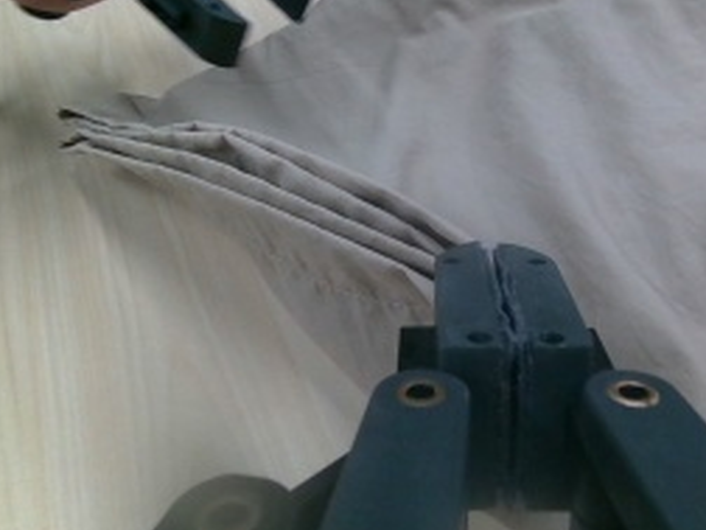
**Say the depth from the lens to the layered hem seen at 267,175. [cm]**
About 24.3 cm from the camera.

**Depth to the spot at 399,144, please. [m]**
It's 0.253 m away.

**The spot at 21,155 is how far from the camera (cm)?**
Looks like 33.1 cm.

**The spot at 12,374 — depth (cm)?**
It's roughly 24.1 cm from the lens.

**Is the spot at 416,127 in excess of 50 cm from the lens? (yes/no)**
no

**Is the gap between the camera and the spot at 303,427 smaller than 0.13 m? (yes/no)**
no

